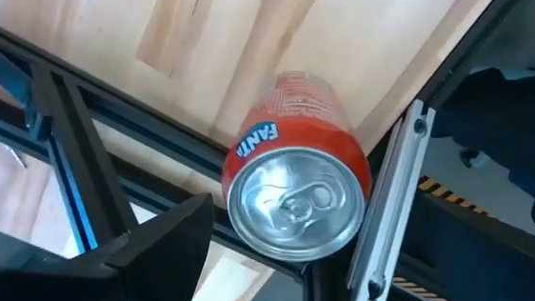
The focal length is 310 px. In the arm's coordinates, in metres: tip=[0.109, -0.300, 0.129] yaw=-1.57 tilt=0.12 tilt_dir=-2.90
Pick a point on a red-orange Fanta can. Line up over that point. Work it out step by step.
Red-orange Fanta can: at (296, 181)
Where the gripper would land: (313, 184)
Error right in the image ≈ -0.007 m
Error up in the image ≈ 0.001 m
Image right, in the arm's axes = (cos(yaw), sin(yaw)) = (cos(-1.57), sin(-1.57)) = (0.001, -1.000)
Image up, in the arm's axes = (-sin(yaw), cos(yaw)) = (1.000, 0.001)
Move = error right × image right + error up × image up = -0.007 × (0.001, -1.000) + 0.001 × (1.000, 0.001) = (0.001, 0.007) m
Target = tip + move = (0.109, -0.300) + (0.001, 0.007) = (0.110, -0.293) m
Distance to move = √(0.001² + 0.007²) = 0.007 m
Lined up to begin with (within 0.02 m)? 0.007 < 0.02, so yes
